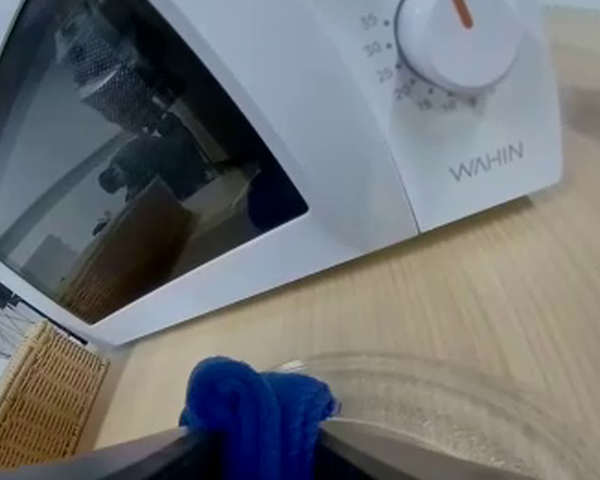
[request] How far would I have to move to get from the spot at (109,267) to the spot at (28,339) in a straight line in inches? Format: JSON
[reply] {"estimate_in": 7.1}
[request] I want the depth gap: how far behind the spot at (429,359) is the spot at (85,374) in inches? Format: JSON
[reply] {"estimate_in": 5.2}
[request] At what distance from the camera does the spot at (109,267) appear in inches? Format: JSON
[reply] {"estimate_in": 7.1}
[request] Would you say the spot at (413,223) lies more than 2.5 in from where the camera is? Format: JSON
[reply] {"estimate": true}
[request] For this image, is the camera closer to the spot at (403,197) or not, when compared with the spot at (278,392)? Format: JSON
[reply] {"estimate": false}
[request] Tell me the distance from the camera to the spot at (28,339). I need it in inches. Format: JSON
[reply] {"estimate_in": 8.3}
